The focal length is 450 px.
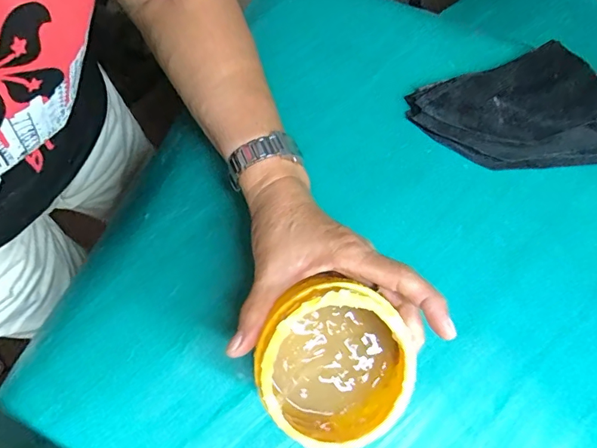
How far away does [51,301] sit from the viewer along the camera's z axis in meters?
0.590

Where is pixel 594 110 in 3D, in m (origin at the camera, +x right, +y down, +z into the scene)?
(0.281, -0.108, 0.411)

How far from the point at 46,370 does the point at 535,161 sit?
45.4cm

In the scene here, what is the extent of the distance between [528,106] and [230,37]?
0.284 metres

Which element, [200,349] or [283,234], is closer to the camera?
[283,234]

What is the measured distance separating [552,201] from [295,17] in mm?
351

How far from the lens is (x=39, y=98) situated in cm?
25.3

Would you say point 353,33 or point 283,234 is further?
point 353,33

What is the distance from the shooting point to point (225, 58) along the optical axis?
34.9 centimetres

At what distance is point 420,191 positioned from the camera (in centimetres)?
41.5

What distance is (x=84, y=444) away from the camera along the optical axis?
33.9 centimetres

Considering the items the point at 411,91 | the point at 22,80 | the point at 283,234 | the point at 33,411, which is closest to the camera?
the point at 22,80

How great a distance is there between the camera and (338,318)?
309 millimetres

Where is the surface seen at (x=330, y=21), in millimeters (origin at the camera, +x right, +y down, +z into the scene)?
(38, -237, 524)

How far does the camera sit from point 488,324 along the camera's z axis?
1.227 ft

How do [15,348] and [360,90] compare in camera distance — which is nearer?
[360,90]

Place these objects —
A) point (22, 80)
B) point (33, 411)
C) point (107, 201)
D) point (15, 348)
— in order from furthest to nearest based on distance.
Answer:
1. point (15, 348)
2. point (107, 201)
3. point (33, 411)
4. point (22, 80)

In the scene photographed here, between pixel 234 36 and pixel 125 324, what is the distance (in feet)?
0.807

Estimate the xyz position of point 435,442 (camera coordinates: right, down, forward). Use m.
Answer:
(0.106, 0.168, 0.339)

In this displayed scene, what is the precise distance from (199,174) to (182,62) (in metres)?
0.108

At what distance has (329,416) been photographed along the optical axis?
296 mm

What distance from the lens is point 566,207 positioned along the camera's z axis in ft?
1.288

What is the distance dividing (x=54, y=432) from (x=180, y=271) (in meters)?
0.146
